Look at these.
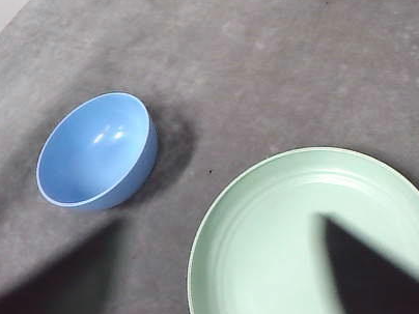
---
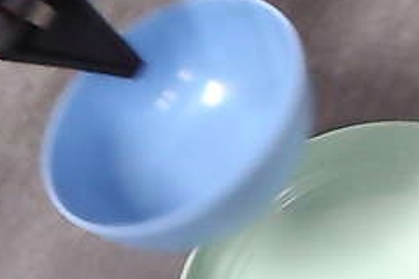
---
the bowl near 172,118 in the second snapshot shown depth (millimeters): 424
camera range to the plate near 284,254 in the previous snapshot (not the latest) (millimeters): 383
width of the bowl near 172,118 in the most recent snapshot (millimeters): 133
